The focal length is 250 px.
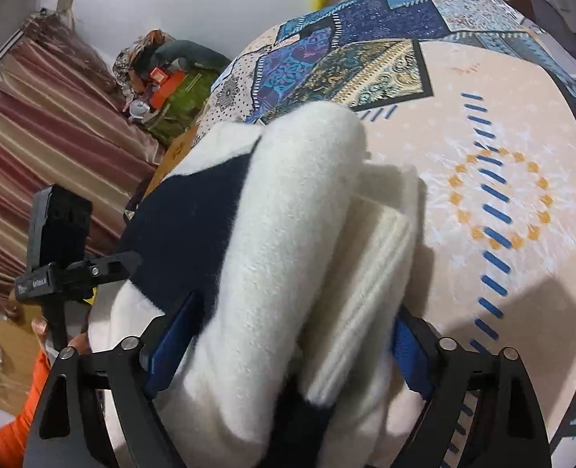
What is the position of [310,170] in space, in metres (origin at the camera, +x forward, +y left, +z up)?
(0.067, -0.006, 0.017)

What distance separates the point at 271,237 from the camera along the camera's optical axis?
66 mm

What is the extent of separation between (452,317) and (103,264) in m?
0.20

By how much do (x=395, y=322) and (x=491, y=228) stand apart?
5.7 cm

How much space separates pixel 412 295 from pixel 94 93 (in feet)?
7.29

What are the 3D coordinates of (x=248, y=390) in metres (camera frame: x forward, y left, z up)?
(0.062, 0.012, -0.047)

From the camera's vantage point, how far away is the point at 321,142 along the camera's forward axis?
0.07 metres

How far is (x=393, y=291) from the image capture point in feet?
0.26

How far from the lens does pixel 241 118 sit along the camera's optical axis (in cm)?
49.3

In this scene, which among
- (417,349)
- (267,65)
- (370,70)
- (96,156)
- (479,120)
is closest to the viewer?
(417,349)

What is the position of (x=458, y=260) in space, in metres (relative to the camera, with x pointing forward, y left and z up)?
(0.086, -0.072, -0.011)

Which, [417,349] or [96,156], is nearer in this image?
[417,349]

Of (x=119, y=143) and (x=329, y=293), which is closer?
(x=329, y=293)

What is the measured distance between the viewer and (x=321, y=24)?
1.260 ft

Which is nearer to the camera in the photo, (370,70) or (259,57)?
(370,70)

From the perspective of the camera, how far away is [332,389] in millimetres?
69

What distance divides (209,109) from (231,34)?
99.5 cm

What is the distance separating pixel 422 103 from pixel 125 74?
1940 mm

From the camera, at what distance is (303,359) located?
7.3 centimetres

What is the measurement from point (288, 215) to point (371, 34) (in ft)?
1.36

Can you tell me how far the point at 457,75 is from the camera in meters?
0.11

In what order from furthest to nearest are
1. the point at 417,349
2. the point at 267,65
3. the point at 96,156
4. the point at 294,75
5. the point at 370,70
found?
1. the point at 96,156
2. the point at 267,65
3. the point at 294,75
4. the point at 370,70
5. the point at 417,349

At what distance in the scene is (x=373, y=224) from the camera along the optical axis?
0.252 feet
